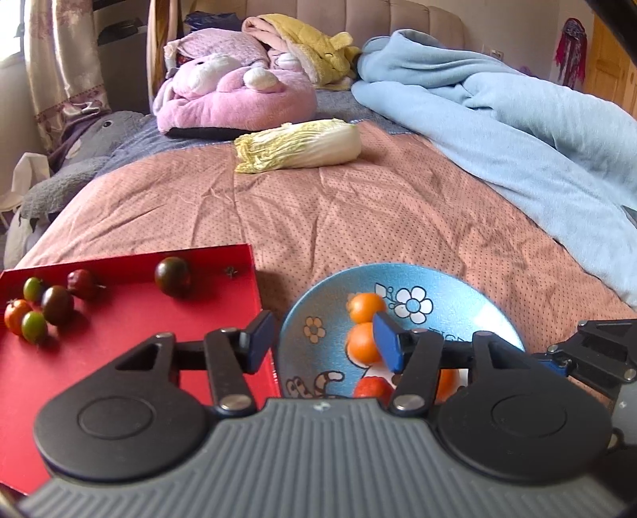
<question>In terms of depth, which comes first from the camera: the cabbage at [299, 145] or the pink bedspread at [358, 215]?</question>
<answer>The pink bedspread is the nearer one.</answer>
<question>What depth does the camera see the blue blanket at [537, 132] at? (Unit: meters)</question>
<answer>That's 0.434 meters.</answer>
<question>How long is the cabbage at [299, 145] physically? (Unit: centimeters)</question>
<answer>Approximately 20.6 centimeters.</answer>
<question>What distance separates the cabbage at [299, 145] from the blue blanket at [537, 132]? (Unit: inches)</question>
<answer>Looks like 18.1 inches.</answer>
